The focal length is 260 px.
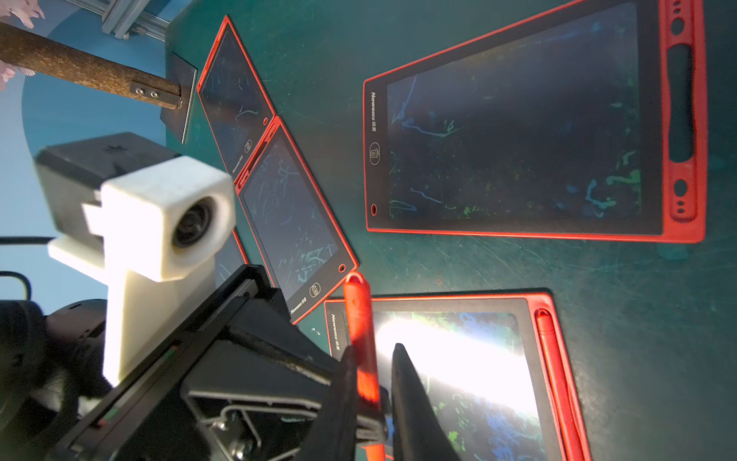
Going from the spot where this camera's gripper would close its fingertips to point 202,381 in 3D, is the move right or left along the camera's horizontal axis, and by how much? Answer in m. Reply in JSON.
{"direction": "left", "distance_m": 0.070}

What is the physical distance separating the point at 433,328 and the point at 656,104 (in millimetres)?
203

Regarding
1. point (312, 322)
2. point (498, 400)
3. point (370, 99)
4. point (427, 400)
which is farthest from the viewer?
point (312, 322)

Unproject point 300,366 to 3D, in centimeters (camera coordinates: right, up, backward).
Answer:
(-3.0, -6.0, -11.2)

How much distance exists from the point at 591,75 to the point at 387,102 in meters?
0.15

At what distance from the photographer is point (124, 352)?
96mm

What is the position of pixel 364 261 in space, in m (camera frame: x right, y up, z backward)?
(-0.004, -0.042, -0.272)

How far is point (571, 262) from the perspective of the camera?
0.17 m

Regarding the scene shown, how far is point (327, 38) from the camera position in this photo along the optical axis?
0.30 m

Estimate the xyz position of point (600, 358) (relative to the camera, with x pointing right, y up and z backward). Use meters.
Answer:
(0.149, -0.084, -0.165)

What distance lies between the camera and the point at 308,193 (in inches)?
12.45

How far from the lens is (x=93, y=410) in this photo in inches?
3.57

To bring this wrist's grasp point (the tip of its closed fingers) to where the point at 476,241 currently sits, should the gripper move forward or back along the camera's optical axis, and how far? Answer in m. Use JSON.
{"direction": "forward", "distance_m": 0.113}

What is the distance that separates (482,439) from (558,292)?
0.418 ft

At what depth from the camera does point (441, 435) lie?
2.48 inches

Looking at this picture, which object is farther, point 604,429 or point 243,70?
point 243,70

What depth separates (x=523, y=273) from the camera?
0.622ft

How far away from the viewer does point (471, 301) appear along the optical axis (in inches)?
8.24

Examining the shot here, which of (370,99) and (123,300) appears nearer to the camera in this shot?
(123,300)

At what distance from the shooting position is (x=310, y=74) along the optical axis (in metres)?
0.31

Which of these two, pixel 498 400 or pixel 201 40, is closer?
pixel 498 400

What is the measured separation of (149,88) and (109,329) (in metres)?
0.56

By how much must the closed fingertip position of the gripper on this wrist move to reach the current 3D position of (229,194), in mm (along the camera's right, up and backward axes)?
(-59, 60, -6)

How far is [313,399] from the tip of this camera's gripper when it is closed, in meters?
0.03

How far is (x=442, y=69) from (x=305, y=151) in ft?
0.58

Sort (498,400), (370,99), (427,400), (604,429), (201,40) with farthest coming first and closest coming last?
(201,40)
(370,99)
(498,400)
(604,429)
(427,400)

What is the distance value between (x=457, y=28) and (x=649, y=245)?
0.643 feet
